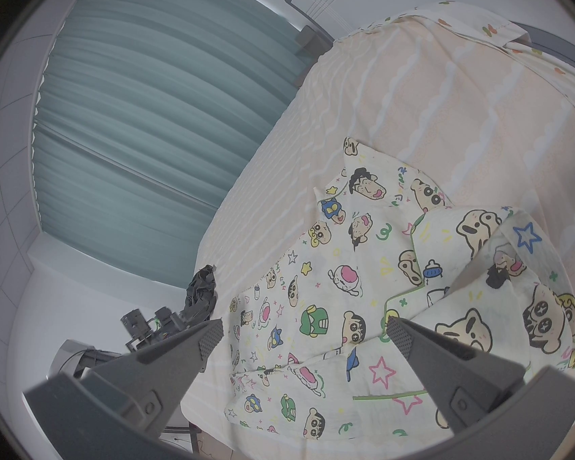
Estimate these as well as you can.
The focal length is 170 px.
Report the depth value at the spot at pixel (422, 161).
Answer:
Approximately 6.9 in
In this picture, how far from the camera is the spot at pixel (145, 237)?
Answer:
Approximately 68.0 in
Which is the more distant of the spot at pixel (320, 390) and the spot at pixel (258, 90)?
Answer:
The spot at pixel (258, 90)
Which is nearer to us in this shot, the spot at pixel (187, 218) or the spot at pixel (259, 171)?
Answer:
The spot at pixel (259, 171)
